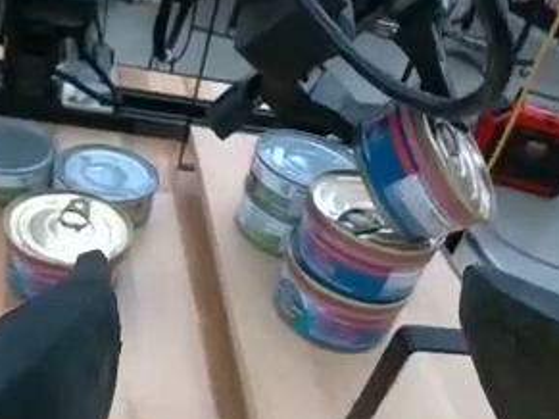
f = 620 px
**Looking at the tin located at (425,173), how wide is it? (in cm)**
6.2

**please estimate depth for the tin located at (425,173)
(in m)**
0.305

